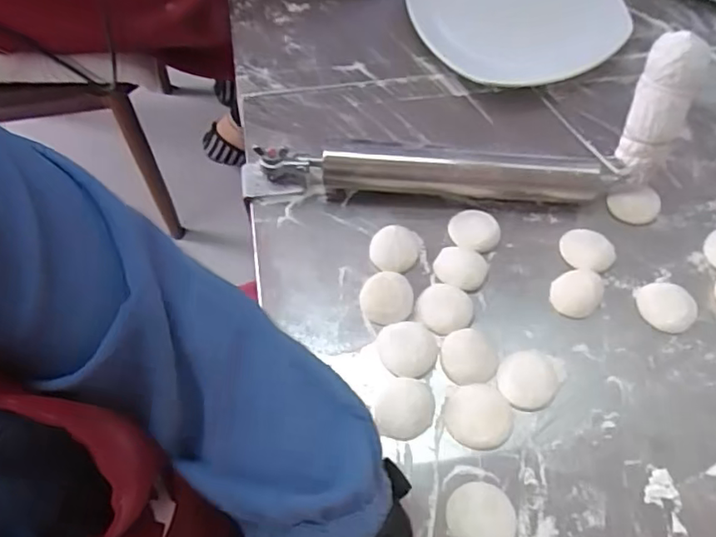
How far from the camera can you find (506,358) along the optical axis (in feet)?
1.350

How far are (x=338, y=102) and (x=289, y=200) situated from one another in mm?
100

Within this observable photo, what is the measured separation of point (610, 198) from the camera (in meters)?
0.473

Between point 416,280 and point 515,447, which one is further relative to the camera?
point 416,280

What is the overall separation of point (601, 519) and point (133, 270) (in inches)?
12.64

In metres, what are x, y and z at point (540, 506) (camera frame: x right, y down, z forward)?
(0.114, 0.149, 0.381)

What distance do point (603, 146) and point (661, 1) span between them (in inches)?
6.85

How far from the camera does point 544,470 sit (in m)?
0.390

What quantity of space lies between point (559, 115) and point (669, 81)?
12.4 cm

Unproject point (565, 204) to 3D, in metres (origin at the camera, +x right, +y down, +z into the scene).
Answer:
(0.157, -0.048, 0.468)

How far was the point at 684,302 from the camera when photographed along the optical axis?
0.435 m

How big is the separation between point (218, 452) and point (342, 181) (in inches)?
9.50

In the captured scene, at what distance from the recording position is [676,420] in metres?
0.405

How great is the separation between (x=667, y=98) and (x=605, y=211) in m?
0.093

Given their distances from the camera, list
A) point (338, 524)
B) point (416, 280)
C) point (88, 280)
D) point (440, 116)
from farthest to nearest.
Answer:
point (440, 116) > point (416, 280) > point (338, 524) > point (88, 280)

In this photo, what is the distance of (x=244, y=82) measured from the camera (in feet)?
1.685

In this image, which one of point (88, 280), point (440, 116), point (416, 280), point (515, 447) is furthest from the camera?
point (440, 116)

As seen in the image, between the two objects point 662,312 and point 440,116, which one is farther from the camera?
point 440,116

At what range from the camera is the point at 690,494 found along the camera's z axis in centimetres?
38.7

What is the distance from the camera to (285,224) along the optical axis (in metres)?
0.463

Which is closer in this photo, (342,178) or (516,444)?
(516,444)

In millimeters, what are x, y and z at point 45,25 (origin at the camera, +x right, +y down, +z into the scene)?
(-327, -254, 630)

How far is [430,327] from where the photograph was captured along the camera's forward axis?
0.423 metres
